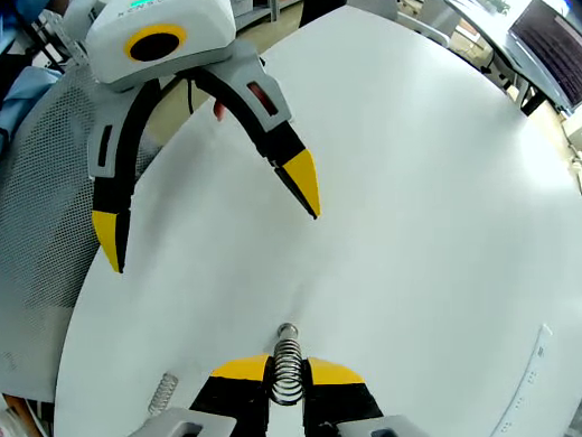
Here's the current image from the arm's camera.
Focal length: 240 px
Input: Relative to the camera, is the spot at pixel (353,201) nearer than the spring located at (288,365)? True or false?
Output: False.
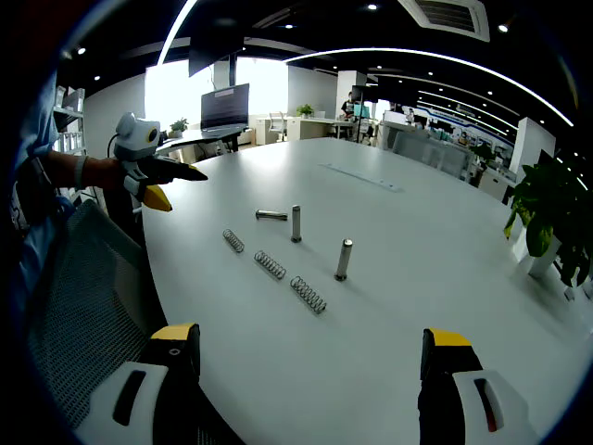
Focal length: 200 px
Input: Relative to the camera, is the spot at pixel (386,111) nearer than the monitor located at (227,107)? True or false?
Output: False.
